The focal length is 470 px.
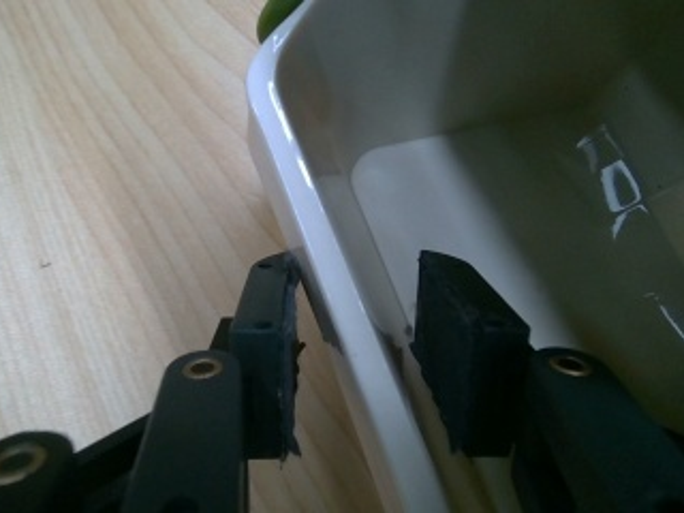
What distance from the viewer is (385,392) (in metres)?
0.072

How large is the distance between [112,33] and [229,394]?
155 millimetres

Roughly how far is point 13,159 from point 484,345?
0.482 feet

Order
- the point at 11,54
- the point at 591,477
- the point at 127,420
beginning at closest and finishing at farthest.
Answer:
the point at 591,477 → the point at 127,420 → the point at 11,54

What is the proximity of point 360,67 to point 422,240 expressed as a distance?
0.205 ft

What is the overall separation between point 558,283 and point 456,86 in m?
0.078

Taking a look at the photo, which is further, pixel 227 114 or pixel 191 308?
pixel 227 114

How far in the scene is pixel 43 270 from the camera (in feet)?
0.427

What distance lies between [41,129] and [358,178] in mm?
105

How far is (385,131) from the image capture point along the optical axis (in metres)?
0.165

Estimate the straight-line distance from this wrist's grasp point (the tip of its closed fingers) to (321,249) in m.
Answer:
0.035

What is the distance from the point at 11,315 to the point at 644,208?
219 mm

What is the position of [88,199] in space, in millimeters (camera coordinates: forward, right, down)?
(140, -79, -18)

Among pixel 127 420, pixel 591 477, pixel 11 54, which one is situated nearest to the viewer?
pixel 591 477

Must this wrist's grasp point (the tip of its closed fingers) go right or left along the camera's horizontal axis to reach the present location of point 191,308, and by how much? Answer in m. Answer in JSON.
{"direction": "left", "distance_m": 0.048}

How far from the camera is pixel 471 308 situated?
0.077 m

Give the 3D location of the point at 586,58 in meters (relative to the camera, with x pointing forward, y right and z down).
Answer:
(0.169, 0.087, -0.070)

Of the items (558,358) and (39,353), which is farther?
(39,353)

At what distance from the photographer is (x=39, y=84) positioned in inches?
5.84

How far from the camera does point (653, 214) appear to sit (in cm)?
18.3

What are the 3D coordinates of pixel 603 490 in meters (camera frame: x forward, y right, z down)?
(0.050, 0.028, 0.025)

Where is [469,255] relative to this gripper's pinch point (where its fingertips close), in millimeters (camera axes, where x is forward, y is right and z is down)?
(52, 41, -9)

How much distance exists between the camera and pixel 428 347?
9.1 cm

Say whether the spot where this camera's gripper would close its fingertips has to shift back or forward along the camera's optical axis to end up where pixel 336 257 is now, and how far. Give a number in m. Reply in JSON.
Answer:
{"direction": "back", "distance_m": 0.033}

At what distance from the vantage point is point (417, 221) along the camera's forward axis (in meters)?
0.165

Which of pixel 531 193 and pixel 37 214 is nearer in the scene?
pixel 37 214

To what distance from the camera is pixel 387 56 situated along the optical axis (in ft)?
0.448
